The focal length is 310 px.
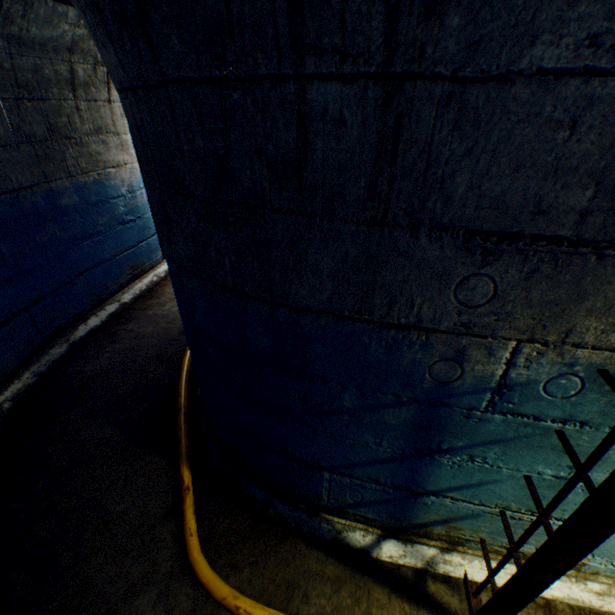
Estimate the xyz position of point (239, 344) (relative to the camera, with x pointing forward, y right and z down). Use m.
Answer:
(1.38, -0.30, 0.17)

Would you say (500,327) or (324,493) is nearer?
(500,327)

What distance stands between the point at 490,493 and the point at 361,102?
65.2 inches

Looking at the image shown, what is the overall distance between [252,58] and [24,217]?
322 cm

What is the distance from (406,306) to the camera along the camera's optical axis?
38.8 inches

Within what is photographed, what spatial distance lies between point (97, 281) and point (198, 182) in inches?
134

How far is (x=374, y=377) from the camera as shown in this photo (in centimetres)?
118

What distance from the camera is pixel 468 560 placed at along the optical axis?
1698mm

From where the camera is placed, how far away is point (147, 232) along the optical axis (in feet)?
14.6

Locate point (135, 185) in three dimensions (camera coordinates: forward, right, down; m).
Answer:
(4.13, -2.30, -1.63)

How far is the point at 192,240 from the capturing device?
1236mm

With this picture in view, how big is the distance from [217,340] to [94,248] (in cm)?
307

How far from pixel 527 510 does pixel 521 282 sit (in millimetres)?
1225

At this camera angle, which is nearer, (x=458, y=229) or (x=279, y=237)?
(x=458, y=229)

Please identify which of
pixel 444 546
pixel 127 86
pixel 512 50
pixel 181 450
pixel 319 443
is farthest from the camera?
pixel 181 450

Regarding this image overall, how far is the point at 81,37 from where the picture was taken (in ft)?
9.60

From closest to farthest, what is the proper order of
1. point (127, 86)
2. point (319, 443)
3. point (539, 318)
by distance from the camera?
point (539, 318) → point (127, 86) → point (319, 443)

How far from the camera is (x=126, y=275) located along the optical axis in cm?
413

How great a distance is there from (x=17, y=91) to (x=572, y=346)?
165 inches

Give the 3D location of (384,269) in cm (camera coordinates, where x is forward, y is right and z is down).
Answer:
(94, 24, -12)

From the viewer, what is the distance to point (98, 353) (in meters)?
3.29

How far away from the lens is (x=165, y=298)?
4.25 meters

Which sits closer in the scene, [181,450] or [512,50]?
[512,50]
